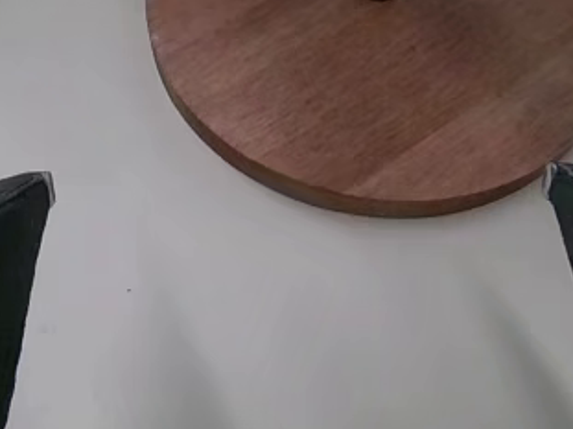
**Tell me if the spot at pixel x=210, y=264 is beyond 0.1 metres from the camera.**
Yes.

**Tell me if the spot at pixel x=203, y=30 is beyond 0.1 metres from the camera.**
Yes.

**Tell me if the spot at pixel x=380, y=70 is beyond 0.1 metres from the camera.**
Yes.

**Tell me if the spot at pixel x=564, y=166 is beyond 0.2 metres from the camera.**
No.

